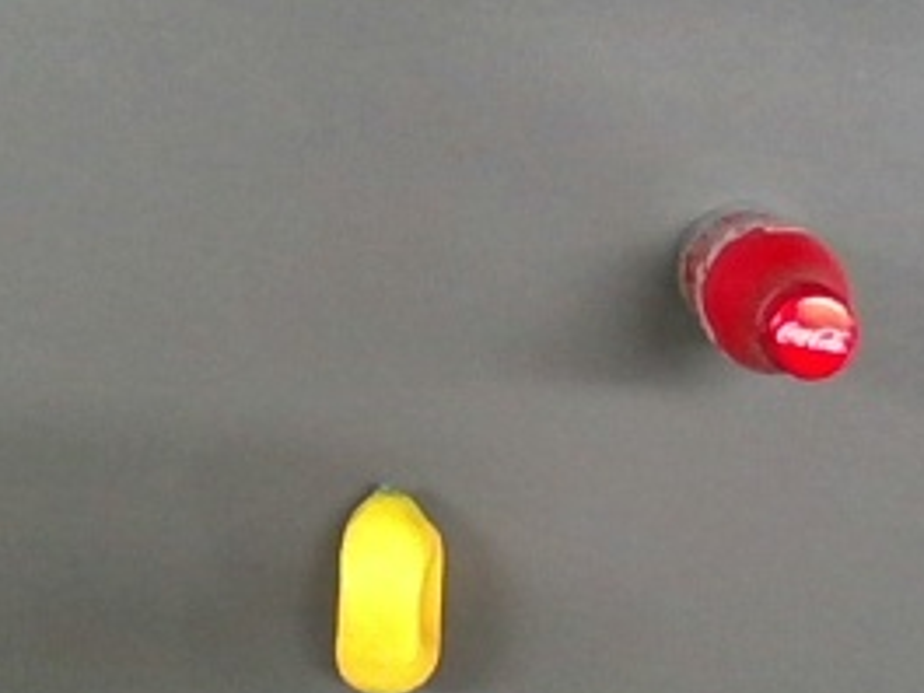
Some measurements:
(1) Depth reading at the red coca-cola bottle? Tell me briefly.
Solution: Somewhere near 46.9 centimetres.
